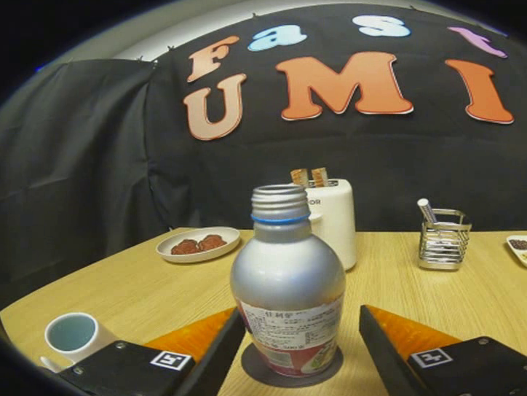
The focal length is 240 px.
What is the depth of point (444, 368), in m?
0.064
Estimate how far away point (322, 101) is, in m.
0.585
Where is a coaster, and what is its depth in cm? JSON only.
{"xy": [258, 370], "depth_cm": 19.2}
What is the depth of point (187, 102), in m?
0.723
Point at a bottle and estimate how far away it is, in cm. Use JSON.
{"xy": [289, 285], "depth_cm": 12.1}
